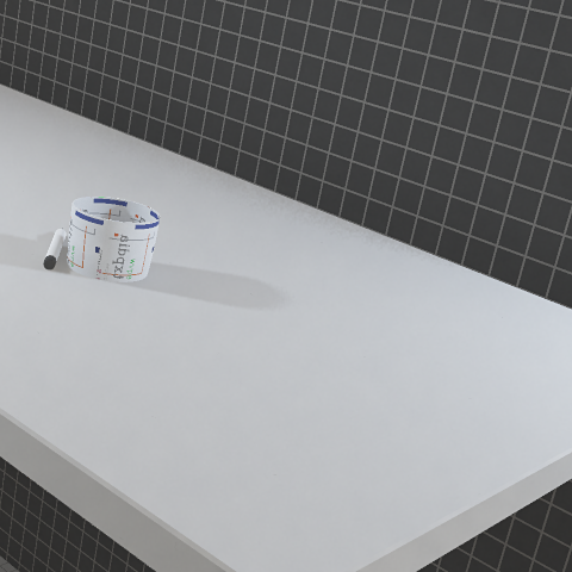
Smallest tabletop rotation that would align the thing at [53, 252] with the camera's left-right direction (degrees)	84
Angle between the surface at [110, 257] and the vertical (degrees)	4
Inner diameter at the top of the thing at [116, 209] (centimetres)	7.2
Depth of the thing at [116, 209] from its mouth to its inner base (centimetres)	4.6
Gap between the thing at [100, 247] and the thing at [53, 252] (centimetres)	0.7
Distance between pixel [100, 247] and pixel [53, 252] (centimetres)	5.1
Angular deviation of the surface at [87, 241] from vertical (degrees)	2
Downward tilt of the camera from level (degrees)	18
